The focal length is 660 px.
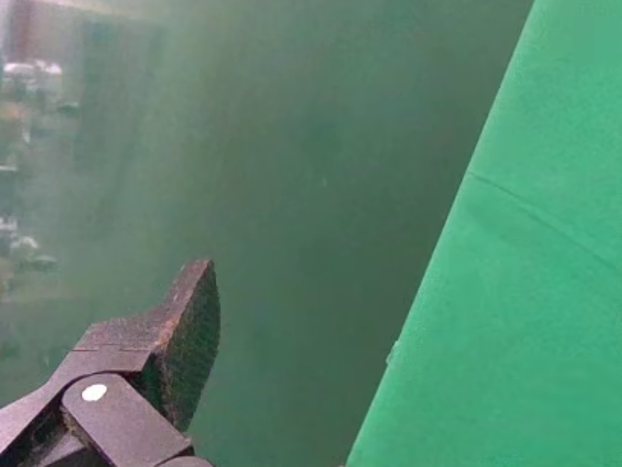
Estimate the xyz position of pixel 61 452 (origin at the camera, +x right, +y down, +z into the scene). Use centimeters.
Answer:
(-3.7, 3.3, 10.3)

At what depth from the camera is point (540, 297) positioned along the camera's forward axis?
33.1 centimetres

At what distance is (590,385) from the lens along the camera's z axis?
0.311 m

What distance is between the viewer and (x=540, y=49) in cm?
32.1

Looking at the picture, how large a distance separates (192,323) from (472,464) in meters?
0.290

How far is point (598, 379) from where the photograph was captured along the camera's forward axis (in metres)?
0.308

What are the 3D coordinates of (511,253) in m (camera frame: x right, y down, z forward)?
(0.108, 0.011, 0.344)

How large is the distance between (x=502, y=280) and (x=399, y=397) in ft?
0.384

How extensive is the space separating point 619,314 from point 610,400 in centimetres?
4.4

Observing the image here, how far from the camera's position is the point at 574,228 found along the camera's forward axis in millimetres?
313

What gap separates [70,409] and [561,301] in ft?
0.888

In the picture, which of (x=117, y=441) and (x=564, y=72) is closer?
(x=117, y=441)

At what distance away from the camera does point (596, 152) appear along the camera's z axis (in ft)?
0.988

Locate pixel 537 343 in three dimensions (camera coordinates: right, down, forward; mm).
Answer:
(119, 57, 334)

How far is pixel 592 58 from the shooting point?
300 mm

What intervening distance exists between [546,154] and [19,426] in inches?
11.07

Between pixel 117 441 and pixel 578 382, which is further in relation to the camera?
pixel 578 382

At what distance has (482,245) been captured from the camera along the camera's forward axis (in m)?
0.359

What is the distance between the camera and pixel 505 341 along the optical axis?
1.151ft

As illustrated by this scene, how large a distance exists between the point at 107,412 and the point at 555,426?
28.5 centimetres
